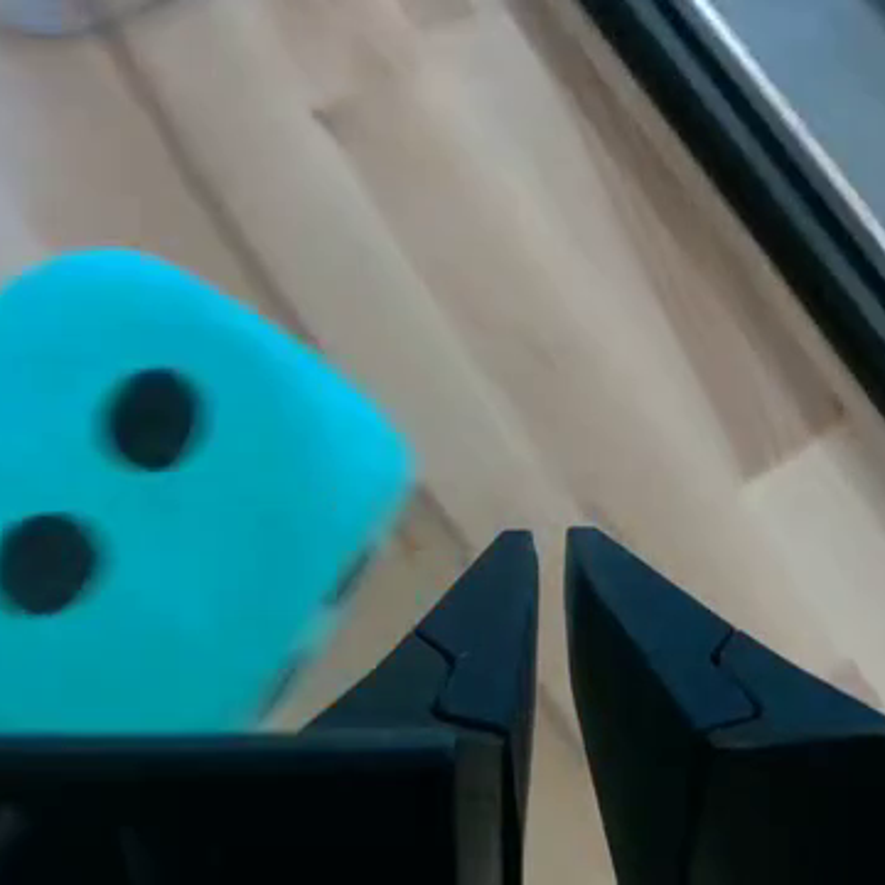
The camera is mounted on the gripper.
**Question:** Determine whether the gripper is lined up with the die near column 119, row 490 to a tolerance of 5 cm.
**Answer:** no

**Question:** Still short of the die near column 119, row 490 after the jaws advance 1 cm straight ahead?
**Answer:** yes

